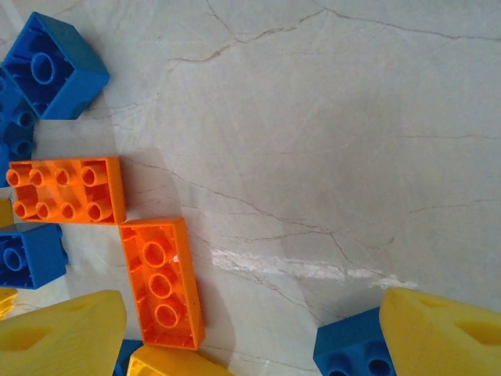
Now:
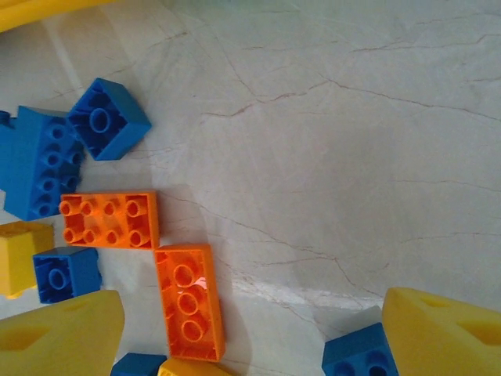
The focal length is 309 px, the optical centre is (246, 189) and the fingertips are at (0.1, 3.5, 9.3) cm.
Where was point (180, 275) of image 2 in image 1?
[150, 253]
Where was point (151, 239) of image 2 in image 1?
[113, 212]
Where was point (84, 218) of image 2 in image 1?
[36, 190]
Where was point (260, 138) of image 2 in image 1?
[240, 87]
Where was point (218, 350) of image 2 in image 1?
[196, 338]
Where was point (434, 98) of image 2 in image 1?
[460, 26]
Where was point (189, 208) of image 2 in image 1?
[159, 176]
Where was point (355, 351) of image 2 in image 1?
[353, 341]
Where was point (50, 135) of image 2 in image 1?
out of view
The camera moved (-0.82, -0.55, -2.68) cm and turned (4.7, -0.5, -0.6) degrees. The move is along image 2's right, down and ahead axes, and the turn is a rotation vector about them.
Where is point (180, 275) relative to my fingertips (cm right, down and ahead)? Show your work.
In image 1: (150, 253)
Lens distortion: small
With the camera's turn undone = (150, 253) rotated by (-4.7, 0.5, 0.6) degrees = (150, 279)
Shift in x = 150 - 180 = -30 px
Pixels from centre = 150 - 246 = -96 px
Depth = (focal length * move right - pixels from centre * move ahead) / shift = (309 * (-0.82) - (-96) * (-2.68)) / (-30) = (-253.38 - 257.28) / (-30) = -510.66 / (-30) = 17.0 cm
Right of the camera = (x - centre x) * depth / focal length = (180 - 246) * 17.0 / 309 = -3.6 cm
Down from the camera = (y - centre y) * depth / focal length = (275 - 189) * 17.0 / 309 = 4.7 cm
From the fingertips = (right, down, depth) - fingertips = (-3.6, 4.7, 17.0) - (0.1, 3.5, 9.3) = (-3.7, 1.2, 7.7) cm
Between the fingers? no
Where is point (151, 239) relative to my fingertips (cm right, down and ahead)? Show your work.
In image 1: (113, 212)
Lens distortion: small
With the camera's turn undone = (113, 212) rotated by (-4.7, 0.5, 0.6) degrees = (115, 236)
Shift in x = 115 - 151 = -36 px
Pixels from centre = 115 - 246 = -131 px
Depth = (focal length * move right - pixels from centre * move ahead) / shift = (309 * (-0.82) - (-131) * (-2.68)) / (-36) = (-253.38 - 351.08) / (-36) = -604.46 / (-36) = 16.8 cm
Right of the camera = (x - centre x) * depth / focal length = (151 - 246) * 16.8 / 309 = -5.2 cm
Down from the camera = (y - centre y) * depth / focal length = (239 - 189) * 16.8 / 309 = 2.7 cm
From the fingertips = (right, down, depth) - fingertips = (-5.2, 2.7, 16.8) - (0.1, 3.5, 9.3) = (-5.3, -0.8, 7.5) cm
Between the fingers? no
